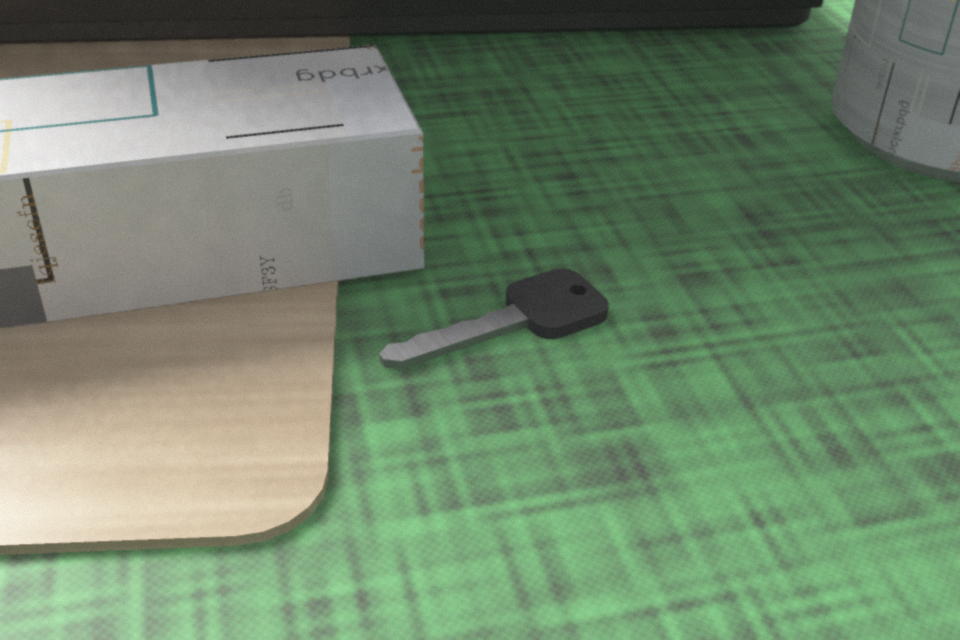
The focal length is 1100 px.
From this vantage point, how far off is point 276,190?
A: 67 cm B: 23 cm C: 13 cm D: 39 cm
B
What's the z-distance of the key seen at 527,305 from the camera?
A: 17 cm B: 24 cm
B
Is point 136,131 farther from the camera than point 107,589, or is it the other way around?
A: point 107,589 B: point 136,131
B
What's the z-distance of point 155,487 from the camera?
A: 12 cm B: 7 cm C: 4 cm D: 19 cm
D
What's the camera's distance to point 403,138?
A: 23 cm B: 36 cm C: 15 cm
A
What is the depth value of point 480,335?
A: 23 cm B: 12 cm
A
